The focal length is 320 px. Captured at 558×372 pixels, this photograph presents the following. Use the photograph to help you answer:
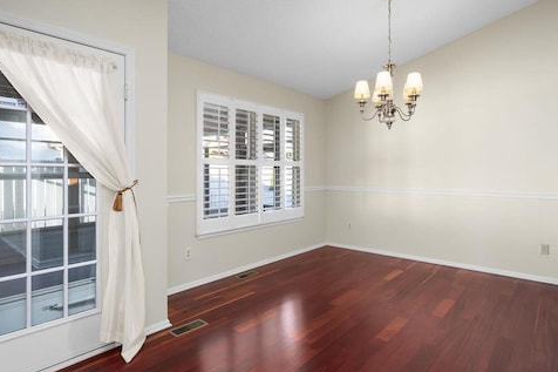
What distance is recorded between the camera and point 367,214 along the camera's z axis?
15.9 feet

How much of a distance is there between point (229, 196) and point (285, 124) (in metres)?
1.43

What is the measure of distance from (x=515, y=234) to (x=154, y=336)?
3862 mm

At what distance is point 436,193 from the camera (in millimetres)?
4140

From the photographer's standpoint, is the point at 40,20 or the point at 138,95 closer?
the point at 40,20

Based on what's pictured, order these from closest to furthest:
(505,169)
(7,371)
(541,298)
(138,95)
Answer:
1. (7,371)
2. (138,95)
3. (541,298)
4. (505,169)

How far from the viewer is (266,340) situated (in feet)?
7.77

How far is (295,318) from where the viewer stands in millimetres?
2719

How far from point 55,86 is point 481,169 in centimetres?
424

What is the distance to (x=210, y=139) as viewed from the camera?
3636mm

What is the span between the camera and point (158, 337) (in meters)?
2.46

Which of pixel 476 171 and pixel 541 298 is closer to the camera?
pixel 541 298

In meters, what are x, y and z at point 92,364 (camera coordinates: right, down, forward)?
(-1.18, 1.13, 2.15)

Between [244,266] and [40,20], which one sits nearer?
[40,20]

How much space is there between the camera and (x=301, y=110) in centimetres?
488

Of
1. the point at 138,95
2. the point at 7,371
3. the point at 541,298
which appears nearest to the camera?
the point at 7,371

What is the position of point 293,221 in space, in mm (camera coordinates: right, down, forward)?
(232, 515, 4770)

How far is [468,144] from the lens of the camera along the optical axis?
153 inches

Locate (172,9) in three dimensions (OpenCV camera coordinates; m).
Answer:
(-0.89, -1.49, 2.70)

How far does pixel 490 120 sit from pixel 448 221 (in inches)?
52.7

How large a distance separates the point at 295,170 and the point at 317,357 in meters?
3.01

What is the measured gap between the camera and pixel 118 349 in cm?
232

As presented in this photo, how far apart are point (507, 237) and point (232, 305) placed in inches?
126
